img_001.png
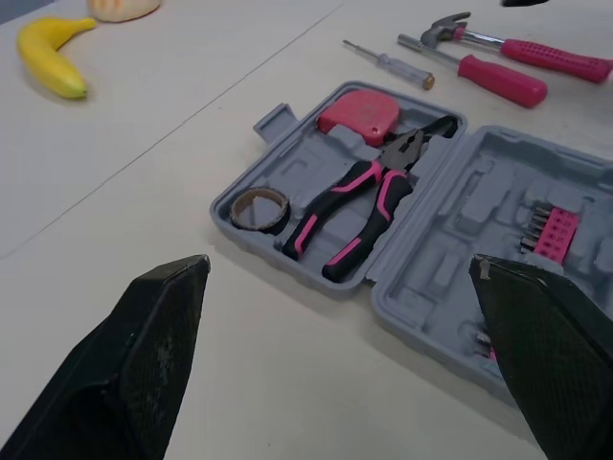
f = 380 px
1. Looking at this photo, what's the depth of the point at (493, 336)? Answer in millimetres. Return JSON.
{"result_mm": 90}
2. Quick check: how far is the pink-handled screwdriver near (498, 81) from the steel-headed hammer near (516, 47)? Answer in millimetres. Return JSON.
{"result_mm": 71}
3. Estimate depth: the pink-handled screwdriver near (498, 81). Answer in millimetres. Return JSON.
{"result_mm": 357}
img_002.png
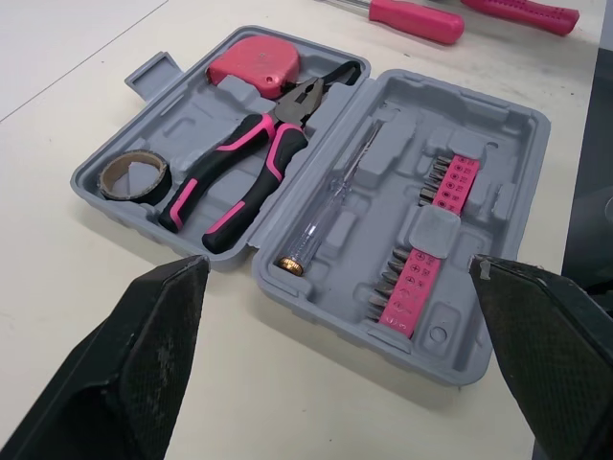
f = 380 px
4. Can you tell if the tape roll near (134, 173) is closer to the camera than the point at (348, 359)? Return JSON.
{"result": false}
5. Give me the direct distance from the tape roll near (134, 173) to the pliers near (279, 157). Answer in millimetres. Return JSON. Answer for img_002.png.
{"result_mm": 95}
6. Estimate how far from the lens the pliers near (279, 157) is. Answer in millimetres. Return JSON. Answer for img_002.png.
{"result_mm": 236}
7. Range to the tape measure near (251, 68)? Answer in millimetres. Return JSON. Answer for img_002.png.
{"result_mm": 284}
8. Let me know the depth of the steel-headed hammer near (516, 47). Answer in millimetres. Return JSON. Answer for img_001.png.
{"result_mm": 392}
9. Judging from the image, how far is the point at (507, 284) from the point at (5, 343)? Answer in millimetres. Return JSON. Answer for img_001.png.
{"result_mm": 291}
